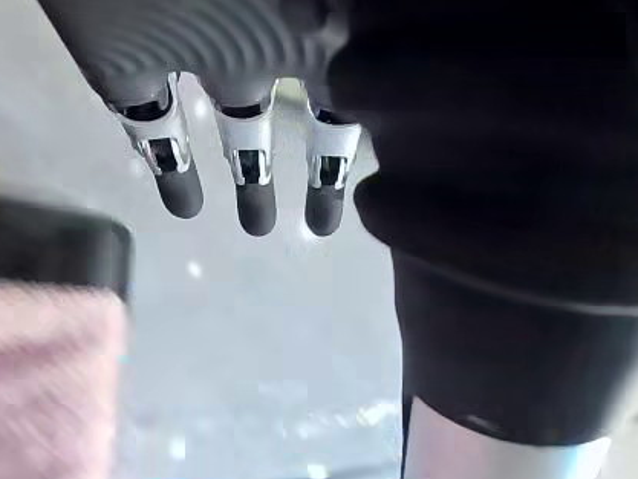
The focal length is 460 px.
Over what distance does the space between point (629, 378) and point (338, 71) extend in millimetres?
61

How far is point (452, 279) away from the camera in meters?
0.063

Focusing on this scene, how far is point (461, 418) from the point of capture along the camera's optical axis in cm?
7.0

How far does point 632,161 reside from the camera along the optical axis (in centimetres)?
5.2

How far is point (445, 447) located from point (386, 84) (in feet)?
0.197

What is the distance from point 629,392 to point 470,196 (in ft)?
0.124

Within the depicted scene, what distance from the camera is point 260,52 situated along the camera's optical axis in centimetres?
8.6

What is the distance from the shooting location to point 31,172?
0.171m

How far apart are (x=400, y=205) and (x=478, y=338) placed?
0.022m

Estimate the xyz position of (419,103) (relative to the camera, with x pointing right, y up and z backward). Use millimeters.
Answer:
(13, 18, -63)

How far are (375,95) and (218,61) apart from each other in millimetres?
36

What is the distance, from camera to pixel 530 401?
0.063m

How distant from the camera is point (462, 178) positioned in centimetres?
6.0

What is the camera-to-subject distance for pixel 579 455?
0.220 ft

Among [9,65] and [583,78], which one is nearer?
[583,78]

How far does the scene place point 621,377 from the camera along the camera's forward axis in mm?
61

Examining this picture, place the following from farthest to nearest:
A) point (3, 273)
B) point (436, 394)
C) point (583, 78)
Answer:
point (3, 273) > point (436, 394) > point (583, 78)

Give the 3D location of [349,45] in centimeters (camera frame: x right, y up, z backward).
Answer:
(0.5, 2.7, -7.0)

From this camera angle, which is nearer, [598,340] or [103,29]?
[598,340]

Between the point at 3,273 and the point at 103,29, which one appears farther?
the point at 3,273

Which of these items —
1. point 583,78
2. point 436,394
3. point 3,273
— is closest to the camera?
point 583,78

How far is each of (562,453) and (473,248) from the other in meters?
0.037

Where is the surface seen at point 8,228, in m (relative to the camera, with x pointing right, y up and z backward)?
(-0.104, 0.003, -0.164)
